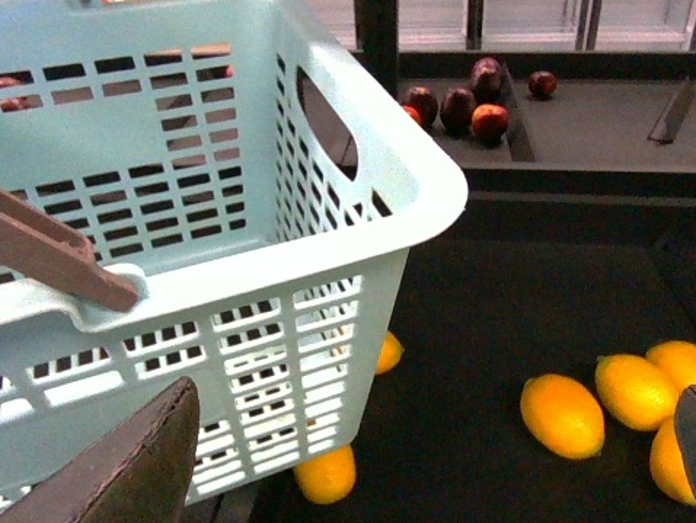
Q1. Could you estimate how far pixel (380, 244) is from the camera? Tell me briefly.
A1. The distance between the lens and pixel (380, 244) is 19.2 cm.

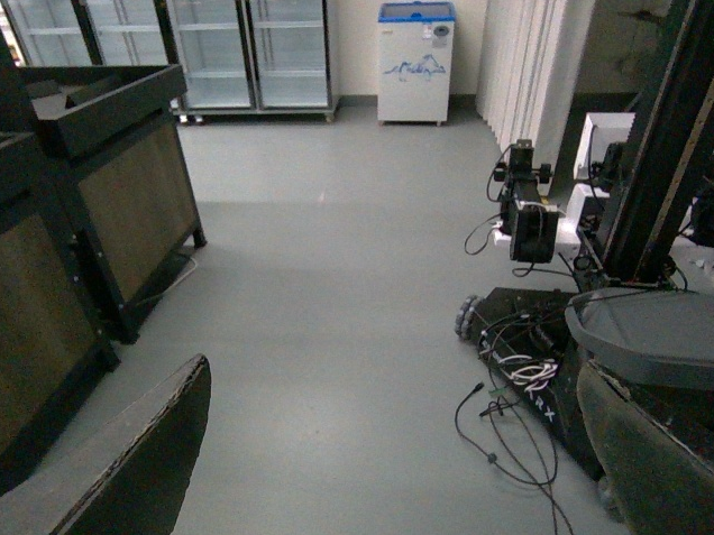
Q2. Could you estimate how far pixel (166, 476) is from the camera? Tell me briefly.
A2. The distance between the lens and pixel (166, 476) is 8.1 cm.

